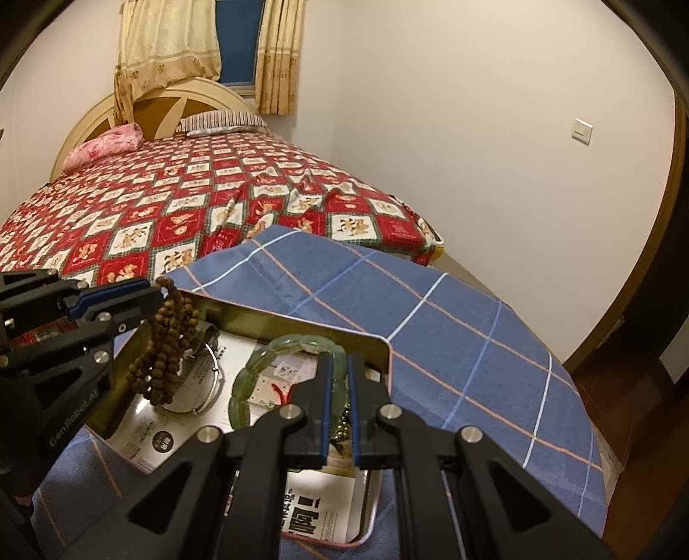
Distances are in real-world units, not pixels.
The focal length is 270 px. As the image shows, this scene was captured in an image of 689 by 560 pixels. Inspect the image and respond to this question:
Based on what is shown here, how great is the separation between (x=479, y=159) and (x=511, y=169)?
19.5cm

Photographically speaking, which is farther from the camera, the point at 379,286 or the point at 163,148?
the point at 163,148

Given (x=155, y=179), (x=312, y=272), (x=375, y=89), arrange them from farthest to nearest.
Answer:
(x=375, y=89), (x=155, y=179), (x=312, y=272)

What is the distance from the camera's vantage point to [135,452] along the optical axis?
0.419ft

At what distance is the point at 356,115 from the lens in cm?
177.0

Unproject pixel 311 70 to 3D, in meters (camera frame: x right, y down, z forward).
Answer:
(-0.206, -1.901, 1.637)

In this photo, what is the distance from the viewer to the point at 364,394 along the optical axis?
0.292 ft

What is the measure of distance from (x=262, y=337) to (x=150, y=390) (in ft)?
0.363

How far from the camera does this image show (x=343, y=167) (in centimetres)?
213.0

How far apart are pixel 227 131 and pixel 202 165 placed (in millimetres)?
980

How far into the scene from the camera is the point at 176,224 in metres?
0.368

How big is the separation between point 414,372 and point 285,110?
2.231 meters

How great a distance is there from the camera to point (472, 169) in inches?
43.88

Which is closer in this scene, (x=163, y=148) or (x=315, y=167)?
(x=315, y=167)

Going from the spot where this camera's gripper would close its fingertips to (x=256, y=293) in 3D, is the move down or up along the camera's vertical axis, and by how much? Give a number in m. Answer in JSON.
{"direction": "up", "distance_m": 0.037}

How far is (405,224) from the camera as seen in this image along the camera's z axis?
1.670 feet

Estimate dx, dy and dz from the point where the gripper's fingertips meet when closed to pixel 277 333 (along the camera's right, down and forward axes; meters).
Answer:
(-0.050, -0.003, 0.089)

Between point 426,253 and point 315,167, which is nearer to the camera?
point 426,253

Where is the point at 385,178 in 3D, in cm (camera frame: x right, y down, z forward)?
(35.2, -81.2, 171.7)

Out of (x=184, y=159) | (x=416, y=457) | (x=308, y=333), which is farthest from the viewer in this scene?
(x=184, y=159)

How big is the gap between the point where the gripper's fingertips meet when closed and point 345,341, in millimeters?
74

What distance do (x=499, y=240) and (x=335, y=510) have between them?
4.365ft

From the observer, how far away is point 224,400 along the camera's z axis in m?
0.183

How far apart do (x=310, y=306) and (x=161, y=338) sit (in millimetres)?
155

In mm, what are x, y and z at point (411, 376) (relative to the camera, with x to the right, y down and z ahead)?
(68, 75, 225)

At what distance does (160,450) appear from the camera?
0.138 meters

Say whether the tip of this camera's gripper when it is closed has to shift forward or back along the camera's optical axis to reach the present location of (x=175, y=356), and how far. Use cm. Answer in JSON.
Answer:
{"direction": "forward", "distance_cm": 3.1}
